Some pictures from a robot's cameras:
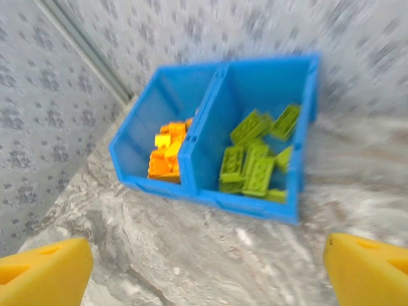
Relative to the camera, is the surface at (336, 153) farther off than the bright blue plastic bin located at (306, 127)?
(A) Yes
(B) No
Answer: A
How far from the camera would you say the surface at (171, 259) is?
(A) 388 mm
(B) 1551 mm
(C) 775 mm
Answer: A
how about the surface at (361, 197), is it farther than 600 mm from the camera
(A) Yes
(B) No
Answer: B
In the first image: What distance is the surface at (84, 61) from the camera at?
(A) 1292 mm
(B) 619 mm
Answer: B
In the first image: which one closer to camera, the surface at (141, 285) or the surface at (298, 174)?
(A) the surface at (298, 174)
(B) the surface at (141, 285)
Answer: A
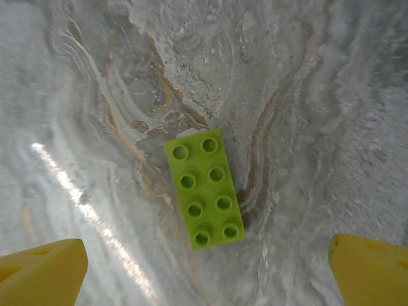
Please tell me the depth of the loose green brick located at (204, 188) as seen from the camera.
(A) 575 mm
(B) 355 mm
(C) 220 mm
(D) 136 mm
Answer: D
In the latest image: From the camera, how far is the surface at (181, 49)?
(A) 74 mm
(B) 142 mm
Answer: B
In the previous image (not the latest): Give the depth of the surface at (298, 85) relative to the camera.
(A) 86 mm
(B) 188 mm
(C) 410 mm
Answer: C
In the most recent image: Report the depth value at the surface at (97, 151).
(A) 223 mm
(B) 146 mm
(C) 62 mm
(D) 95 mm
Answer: B
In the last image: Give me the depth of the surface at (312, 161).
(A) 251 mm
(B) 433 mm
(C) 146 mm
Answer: C
